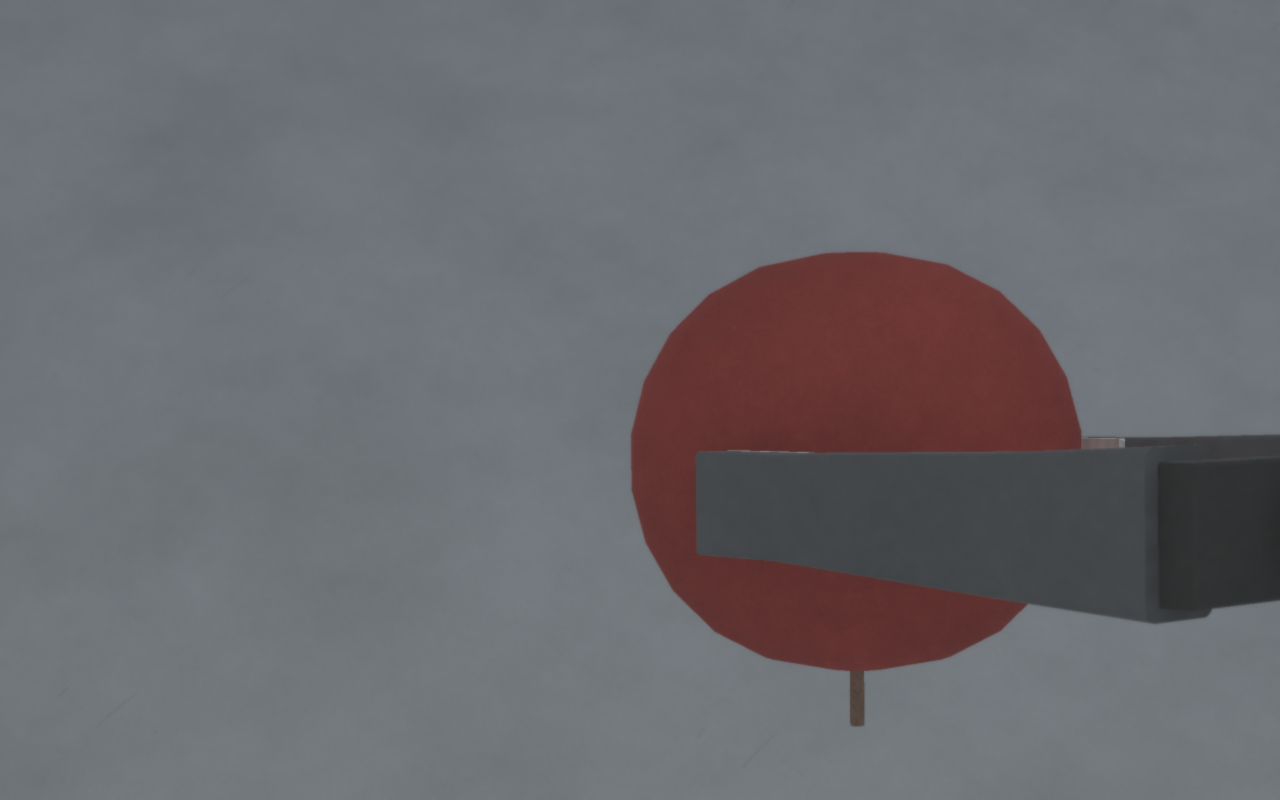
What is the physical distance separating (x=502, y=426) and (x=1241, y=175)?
0.933ft

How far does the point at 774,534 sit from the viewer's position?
39.9 cm

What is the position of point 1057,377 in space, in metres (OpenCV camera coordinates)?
(0.070, -0.004, 0.438)

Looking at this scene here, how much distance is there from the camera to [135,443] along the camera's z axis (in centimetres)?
81.1

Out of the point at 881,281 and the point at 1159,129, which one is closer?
the point at 881,281

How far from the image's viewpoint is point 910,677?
29.35 inches

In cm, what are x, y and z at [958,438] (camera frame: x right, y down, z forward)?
(5.1, 0.6, 41.8)

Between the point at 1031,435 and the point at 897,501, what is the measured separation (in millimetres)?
63

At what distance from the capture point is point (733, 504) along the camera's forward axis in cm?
40.7

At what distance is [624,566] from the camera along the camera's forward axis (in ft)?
2.544

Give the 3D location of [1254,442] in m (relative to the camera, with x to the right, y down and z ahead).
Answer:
(0.106, 0.007, 0.447)

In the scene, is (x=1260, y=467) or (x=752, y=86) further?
(x=752, y=86)

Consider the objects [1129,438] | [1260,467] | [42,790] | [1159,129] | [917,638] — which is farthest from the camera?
[1159,129]

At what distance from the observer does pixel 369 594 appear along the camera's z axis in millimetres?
766

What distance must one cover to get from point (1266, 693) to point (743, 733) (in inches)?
5.92

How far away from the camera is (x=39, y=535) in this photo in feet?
2.567

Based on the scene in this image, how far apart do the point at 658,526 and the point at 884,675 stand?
0.319 metres

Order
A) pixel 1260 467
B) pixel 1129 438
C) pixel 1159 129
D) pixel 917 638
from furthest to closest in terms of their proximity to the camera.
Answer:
pixel 1159 129
pixel 1129 438
pixel 917 638
pixel 1260 467

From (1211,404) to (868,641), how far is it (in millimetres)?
426

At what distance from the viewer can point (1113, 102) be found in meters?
0.941

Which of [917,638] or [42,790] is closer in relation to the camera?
[917,638]

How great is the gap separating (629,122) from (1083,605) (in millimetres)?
609

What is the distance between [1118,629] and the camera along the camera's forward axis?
759mm
